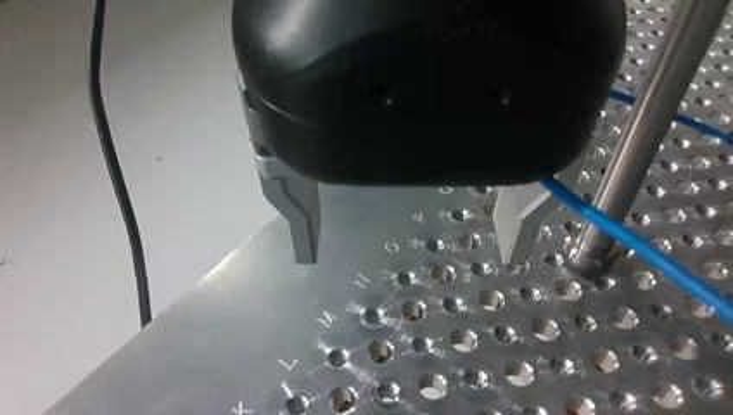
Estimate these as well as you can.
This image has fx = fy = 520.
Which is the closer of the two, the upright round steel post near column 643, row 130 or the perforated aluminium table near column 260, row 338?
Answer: The upright round steel post, by the look of it.
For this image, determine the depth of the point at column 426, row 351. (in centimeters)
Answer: About 17.6 cm from the camera.
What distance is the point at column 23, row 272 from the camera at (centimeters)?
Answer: Somewhere near 102.0 cm.
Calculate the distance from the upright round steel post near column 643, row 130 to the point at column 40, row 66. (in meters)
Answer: 1.770 m or so.
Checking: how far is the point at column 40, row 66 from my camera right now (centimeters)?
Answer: I'd estimate 152.1 cm.
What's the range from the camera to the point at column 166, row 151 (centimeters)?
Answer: Roughly 125.8 cm from the viewpoint.
